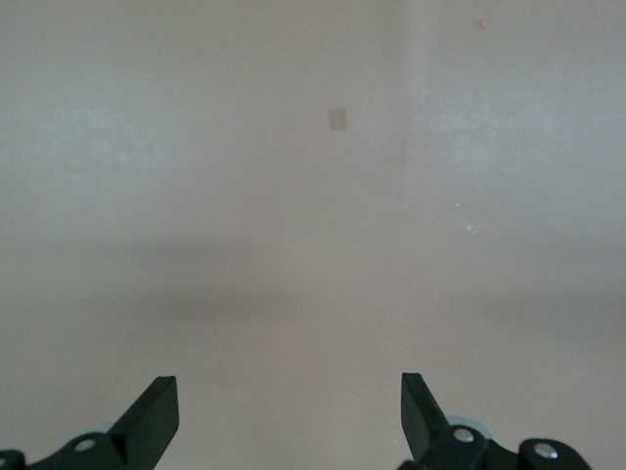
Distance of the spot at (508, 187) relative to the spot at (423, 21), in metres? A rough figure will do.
0.26

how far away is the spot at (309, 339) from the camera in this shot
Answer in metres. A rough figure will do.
0.58

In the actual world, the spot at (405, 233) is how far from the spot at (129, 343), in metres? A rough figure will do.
0.46

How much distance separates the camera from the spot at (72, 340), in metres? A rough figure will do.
0.60

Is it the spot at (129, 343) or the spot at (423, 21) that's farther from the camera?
spot at (129, 343)

